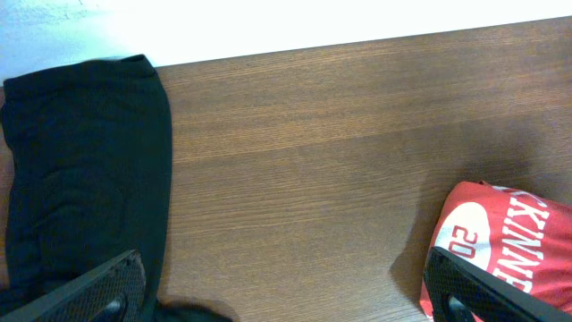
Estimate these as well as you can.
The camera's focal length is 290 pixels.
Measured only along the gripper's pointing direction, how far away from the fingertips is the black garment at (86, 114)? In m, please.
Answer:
Still 0.318 m.
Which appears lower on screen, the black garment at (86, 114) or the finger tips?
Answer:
In the picture, the finger tips appear lower than the black garment at (86, 114).
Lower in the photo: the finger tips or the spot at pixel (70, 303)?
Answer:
The spot at pixel (70, 303) is lower in the photo.
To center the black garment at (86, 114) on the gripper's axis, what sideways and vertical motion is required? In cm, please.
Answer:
Go 28.1 cm to the left and 4.6 cm down.
